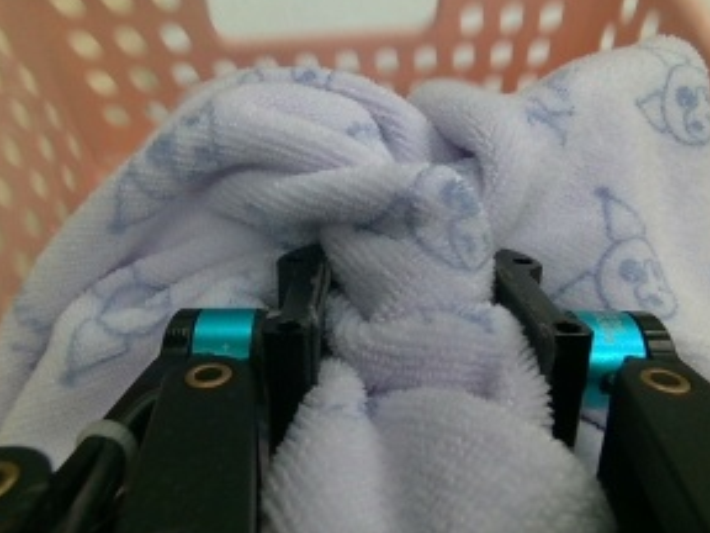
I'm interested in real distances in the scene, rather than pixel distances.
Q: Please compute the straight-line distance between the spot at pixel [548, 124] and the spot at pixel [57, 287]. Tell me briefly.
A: Just about 4.8 inches.
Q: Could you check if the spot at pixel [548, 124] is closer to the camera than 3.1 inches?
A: no
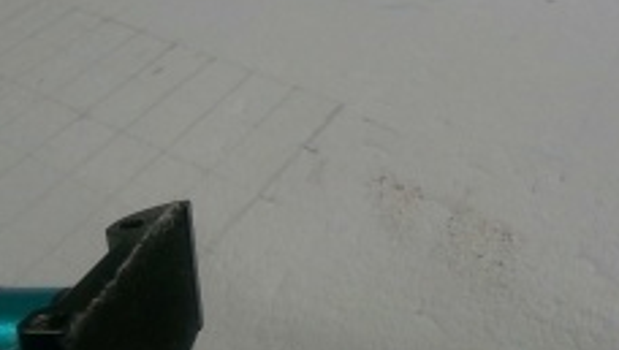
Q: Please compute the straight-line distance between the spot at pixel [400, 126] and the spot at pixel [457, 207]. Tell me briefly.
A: Just about 1.5 inches.
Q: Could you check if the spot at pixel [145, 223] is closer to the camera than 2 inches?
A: no
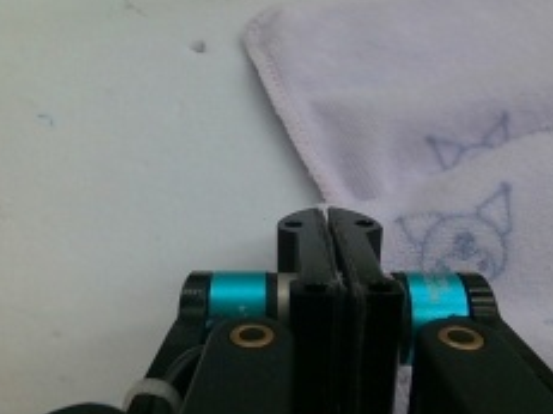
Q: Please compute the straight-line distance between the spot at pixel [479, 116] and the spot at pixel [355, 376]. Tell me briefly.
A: Just about 4.8 inches.
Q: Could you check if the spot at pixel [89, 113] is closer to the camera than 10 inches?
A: yes
